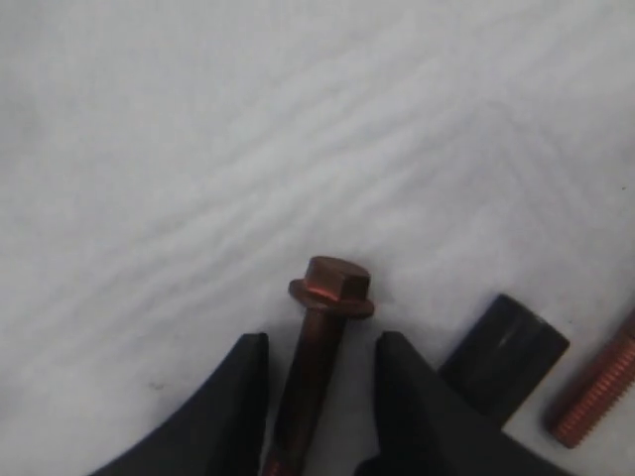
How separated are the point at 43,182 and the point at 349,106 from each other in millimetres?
72

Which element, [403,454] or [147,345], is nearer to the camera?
[403,454]

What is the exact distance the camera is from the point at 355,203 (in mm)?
110

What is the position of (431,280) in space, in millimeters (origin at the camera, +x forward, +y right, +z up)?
(111, 25, -15)

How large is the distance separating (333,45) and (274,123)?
22mm

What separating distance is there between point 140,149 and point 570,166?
9.6 centimetres

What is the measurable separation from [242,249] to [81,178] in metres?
0.04

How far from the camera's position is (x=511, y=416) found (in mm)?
102

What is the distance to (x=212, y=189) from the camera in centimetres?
11.1

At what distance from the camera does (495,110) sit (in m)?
0.11

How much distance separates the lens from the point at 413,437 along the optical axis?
7.4 cm

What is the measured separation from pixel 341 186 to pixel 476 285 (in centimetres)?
3.8

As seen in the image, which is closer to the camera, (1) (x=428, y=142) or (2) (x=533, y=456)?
(2) (x=533, y=456)

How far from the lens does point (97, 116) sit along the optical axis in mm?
111

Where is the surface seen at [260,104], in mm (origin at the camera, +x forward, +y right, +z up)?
(110, -14, 25)

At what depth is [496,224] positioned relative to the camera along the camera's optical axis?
109mm

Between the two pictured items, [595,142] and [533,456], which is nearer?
[533,456]

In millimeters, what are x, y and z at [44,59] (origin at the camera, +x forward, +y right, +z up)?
(111, -63, 36)

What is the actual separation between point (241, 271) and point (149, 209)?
25 mm

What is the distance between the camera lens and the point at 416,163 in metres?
0.11

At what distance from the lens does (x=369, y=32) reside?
4.25 inches
